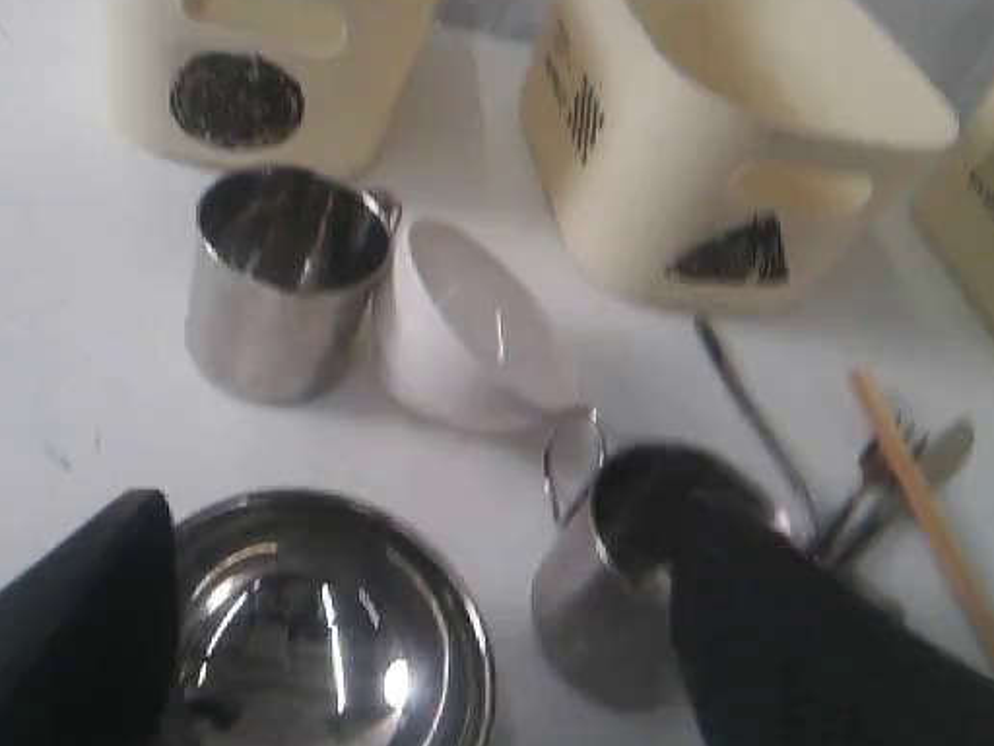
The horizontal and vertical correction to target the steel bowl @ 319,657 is 3.3 cm to the left and 14.3 cm down.
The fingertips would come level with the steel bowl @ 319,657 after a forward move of 14.8 cm.
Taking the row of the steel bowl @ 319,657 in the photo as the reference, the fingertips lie above it.
